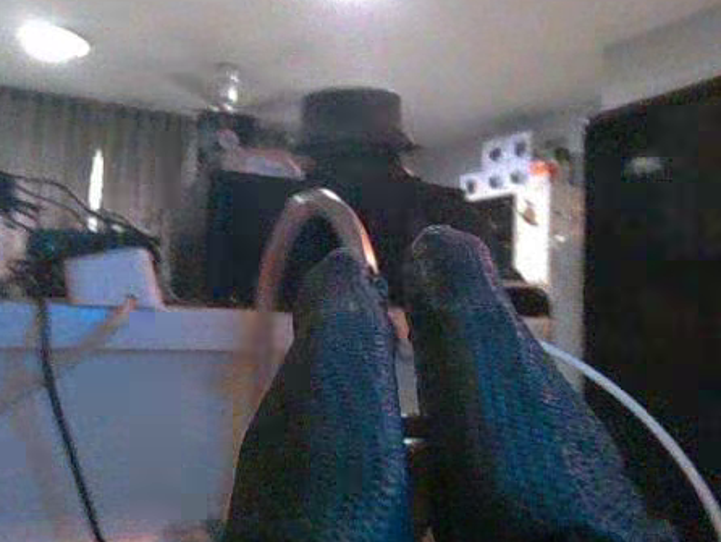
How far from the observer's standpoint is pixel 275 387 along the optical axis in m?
0.072

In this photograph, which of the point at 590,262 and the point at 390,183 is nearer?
the point at 590,262

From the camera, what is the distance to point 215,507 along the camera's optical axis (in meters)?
0.556

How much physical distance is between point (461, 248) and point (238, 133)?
0.753 metres

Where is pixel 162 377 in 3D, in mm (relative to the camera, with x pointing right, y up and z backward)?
(-166, -89, -539)

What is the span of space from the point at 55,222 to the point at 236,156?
0.213 m

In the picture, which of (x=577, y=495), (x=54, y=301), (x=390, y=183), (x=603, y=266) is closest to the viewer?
(x=577, y=495)

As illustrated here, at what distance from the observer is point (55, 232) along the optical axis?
520 mm

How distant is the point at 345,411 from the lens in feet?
0.208

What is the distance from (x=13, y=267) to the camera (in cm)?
49.6

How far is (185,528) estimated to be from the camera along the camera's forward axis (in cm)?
54.3

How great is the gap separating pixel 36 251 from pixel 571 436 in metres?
0.537

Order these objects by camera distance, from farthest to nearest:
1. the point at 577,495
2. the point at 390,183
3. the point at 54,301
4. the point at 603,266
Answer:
the point at 390,183 → the point at 603,266 → the point at 54,301 → the point at 577,495

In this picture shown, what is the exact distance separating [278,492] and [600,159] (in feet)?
1.907

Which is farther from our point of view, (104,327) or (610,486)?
(104,327)

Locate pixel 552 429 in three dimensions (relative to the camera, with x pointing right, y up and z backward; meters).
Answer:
(0.018, -0.015, -0.063)

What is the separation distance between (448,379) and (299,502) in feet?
0.069

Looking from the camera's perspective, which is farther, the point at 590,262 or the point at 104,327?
the point at 590,262

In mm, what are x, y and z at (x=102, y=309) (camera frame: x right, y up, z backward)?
(-197, -30, -488)

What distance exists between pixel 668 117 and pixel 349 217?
0.305 m

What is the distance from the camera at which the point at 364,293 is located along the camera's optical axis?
8.2cm

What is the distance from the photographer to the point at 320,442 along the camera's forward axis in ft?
0.199

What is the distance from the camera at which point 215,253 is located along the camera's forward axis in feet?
2.181
